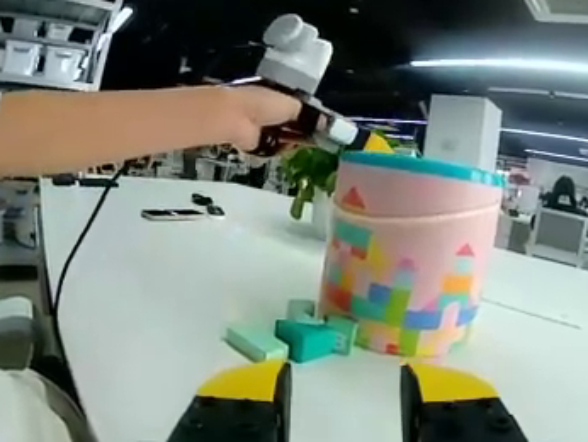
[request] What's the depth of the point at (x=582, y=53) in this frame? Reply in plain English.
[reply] Looks like 249.0 centimeters.
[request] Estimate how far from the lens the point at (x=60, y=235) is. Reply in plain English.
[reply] Looks like 57.2 centimeters.
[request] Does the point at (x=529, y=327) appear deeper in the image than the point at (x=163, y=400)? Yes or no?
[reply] yes
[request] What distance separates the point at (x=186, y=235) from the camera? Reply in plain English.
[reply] Looks like 73.9 centimeters.
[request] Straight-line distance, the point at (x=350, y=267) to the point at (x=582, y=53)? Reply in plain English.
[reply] Around 400.3 centimeters.
